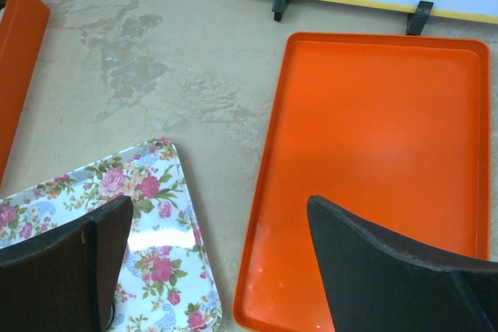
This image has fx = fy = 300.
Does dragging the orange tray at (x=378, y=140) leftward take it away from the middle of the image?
no
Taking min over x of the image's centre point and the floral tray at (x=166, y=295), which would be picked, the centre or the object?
the object
